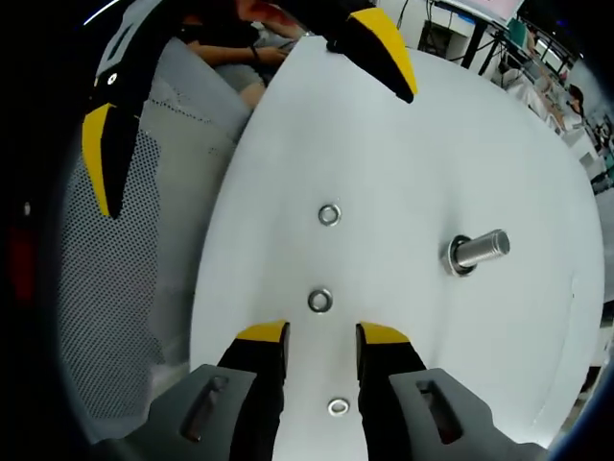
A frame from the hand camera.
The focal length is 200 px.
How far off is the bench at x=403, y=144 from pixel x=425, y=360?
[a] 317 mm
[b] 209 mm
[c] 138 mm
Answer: [b] 209 mm
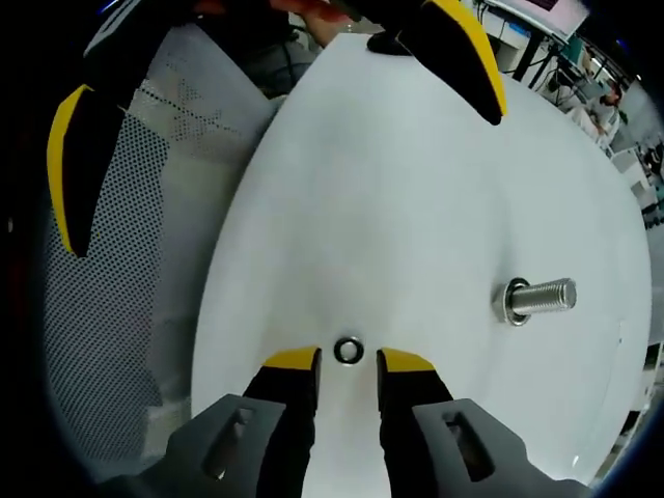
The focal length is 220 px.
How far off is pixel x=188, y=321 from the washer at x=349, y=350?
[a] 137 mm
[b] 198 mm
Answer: [a] 137 mm
